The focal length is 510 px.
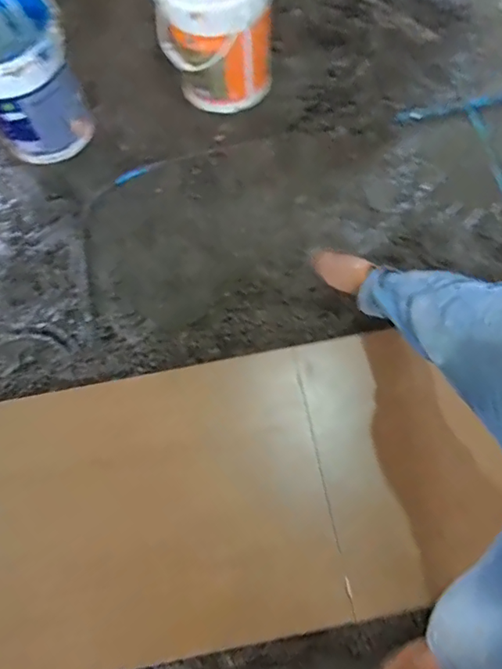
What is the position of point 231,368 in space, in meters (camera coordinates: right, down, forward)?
(-0.047, 0.085, 1.275)

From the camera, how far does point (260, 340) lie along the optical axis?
1.224 meters

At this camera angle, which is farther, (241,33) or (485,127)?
(485,127)

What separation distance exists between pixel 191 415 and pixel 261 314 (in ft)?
1.045

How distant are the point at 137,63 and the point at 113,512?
1363 mm

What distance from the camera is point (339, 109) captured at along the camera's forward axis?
58.05 inches

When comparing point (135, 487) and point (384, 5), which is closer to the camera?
point (135, 487)

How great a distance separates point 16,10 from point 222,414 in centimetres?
117.5

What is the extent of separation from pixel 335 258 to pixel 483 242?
50.2 centimetres

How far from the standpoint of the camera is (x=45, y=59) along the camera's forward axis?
124.5 cm

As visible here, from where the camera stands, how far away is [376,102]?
61.57 inches

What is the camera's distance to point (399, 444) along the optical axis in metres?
1.127

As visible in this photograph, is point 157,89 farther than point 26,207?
Yes

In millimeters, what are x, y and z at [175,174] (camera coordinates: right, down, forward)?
(-217, -463, 1481)

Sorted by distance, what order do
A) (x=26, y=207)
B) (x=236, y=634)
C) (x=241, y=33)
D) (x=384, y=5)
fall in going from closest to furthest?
(x=236, y=634), (x=241, y=33), (x=26, y=207), (x=384, y=5)

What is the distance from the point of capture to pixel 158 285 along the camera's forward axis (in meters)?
1.394

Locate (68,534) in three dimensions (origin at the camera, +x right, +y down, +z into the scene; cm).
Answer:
(-43.4, 47.5, 120.4)

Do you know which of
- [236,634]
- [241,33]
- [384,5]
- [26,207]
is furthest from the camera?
[384,5]

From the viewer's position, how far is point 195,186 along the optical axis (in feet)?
4.791

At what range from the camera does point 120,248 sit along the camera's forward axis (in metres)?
1.409

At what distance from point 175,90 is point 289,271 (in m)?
0.818

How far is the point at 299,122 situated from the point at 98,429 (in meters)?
1.038

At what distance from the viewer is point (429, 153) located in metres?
1.468
